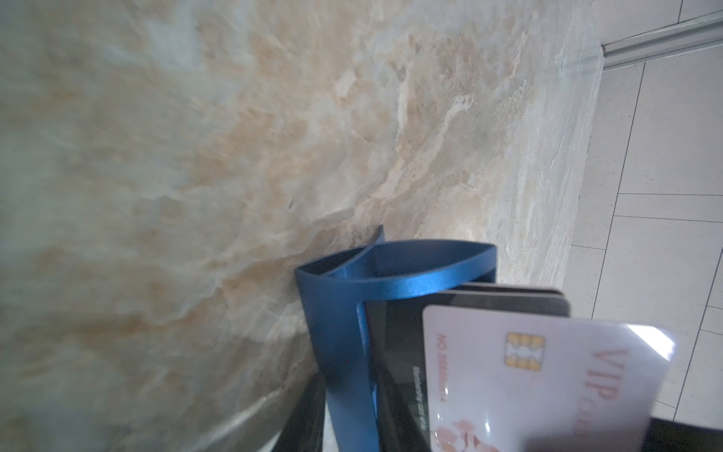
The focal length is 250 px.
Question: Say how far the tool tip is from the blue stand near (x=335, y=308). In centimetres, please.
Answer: Approximately 3.7 cm

